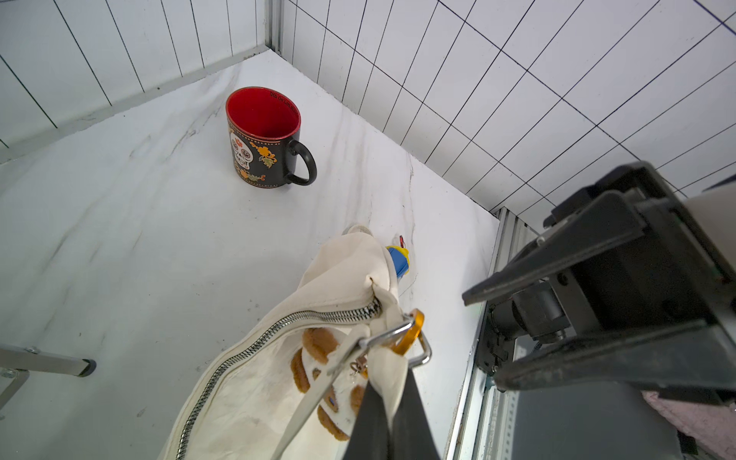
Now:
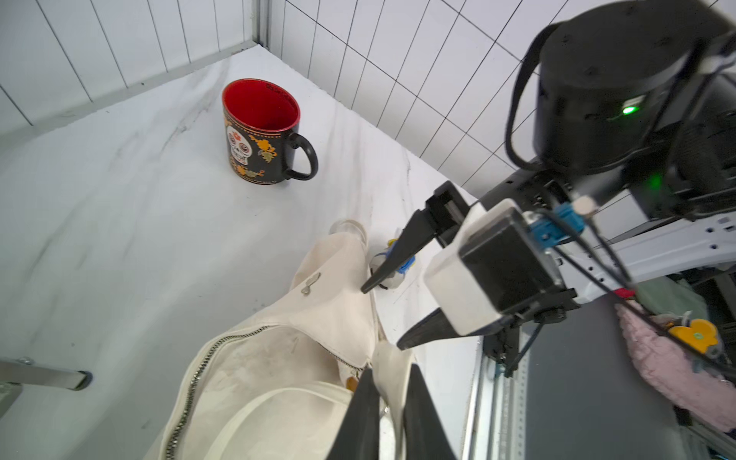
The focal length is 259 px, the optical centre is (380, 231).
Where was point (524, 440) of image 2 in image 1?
[511, 455]
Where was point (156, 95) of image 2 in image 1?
[169, 99]
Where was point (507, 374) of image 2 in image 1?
[498, 388]
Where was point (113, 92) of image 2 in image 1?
[130, 97]
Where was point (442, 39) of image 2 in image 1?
[448, 47]
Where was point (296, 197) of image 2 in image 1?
[296, 201]
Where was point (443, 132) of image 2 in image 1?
[448, 138]
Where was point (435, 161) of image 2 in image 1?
[439, 168]
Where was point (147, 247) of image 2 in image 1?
[152, 245]
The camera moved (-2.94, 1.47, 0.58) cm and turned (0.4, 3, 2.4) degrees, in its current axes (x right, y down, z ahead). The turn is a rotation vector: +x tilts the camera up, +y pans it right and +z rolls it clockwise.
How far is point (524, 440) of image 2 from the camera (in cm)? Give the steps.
Match in image 1: (511, 455)
Lens distortion: small, but non-square pixels can throw off triangulation
Depth by eye ≈ 40.9 cm
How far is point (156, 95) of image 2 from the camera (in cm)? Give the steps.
Match in image 1: (169, 99)
Lens distortion: small, but non-square pixels can throw off triangulation
Depth by eye ≈ 42.7 cm
